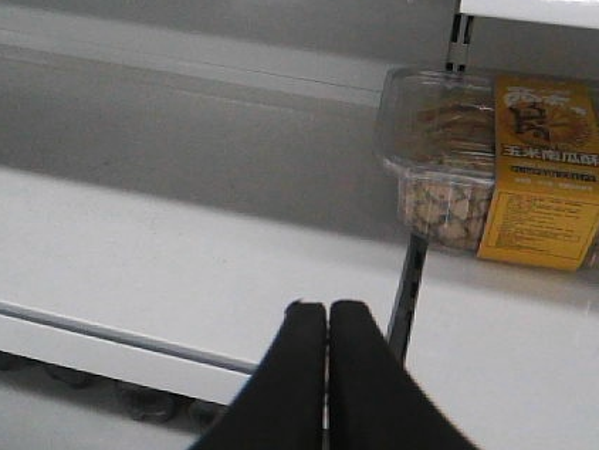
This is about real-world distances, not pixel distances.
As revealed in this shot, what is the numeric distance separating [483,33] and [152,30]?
1.120 feet

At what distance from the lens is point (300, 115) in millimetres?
693

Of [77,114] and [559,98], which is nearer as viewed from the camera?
[559,98]

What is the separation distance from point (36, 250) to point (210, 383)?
185 mm

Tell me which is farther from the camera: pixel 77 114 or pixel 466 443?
pixel 77 114

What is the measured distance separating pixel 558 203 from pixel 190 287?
26.1 centimetres

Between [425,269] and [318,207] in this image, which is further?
[318,207]

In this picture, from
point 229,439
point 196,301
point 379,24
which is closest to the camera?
point 229,439

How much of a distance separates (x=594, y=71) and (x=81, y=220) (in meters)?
0.46

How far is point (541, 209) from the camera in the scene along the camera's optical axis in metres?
0.47

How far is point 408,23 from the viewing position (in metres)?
0.64

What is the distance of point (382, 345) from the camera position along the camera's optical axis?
0.10 meters

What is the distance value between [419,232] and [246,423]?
459 mm

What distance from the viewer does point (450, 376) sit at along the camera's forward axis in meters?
0.45

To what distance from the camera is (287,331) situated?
0.10 m

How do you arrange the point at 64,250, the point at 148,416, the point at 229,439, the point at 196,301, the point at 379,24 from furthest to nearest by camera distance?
the point at 148,416 → the point at 379,24 → the point at 64,250 → the point at 196,301 → the point at 229,439

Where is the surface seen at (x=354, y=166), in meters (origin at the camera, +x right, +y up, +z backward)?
(0.050, 0.053, -0.630)

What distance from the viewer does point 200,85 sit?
2.430 ft

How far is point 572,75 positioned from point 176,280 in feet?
1.28

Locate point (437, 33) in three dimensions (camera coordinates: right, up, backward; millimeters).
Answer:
(128, 178, -636)

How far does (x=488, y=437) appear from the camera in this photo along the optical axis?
0.42 meters

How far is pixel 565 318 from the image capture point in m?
0.48

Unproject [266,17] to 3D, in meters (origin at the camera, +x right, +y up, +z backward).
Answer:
(-0.033, 0.205, -0.683)
